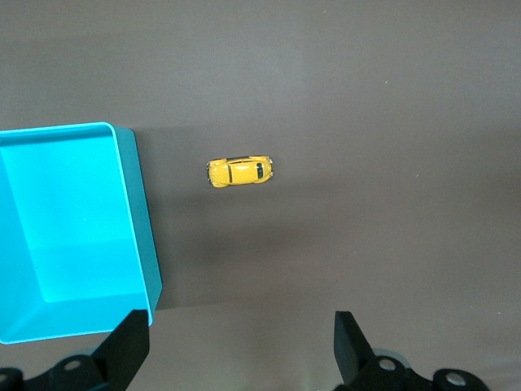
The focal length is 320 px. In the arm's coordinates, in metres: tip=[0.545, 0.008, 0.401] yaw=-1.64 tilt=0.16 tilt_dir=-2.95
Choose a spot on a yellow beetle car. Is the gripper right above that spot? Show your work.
Yellow beetle car: at (245, 170)
Spot straight below the gripper: (247, 181)
Offset right in the image ≈ -0.002 m
Offset up in the image ≈ 0.019 m
Image right, in the arm's axes = (cos(yaw), sin(yaw)) = (cos(-1.64), sin(-1.64)) = (-0.069, -0.998)
Image up, in the arm's axes = (-sin(yaw), cos(yaw)) = (0.998, -0.069)
Move = offset right · image right + offset up · image up = -0.002 · (-0.069, -0.998) + 0.019 · (0.998, -0.069) = (0.019, 0.001) m
New position = tip + move = (0.545, 0.008) + (0.019, 0.001) = (0.564, 0.009) m
Distance to move = √(0.019² + 0.001²) = 0.019 m
Lined up (within 0.02 m)? 0.019 < 0.02, so yes
